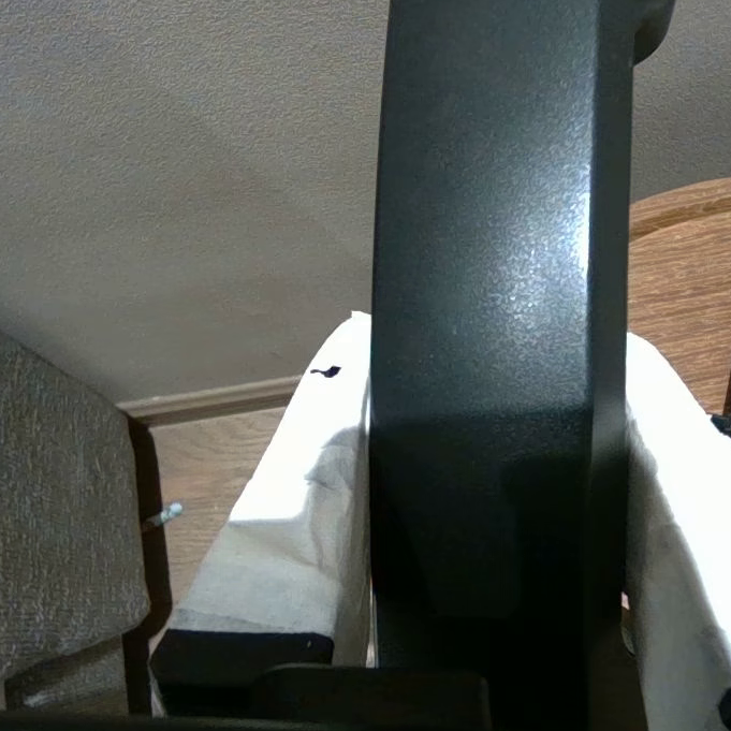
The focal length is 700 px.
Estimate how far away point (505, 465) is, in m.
0.09
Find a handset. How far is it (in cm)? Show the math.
Pixel: (502, 303)
Edges: (374, 337), (624, 359)
Apparent size = √((624 − 374)² + (359 − 337)²) = 251 px
Actual size ≈ 3.3 cm
Distance from the camera = focal length × actual size ÷ apparent size = 700 × 3.3 ÷ 251 = 9.2 cm
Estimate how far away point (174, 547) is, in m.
0.91
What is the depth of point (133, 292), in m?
0.58
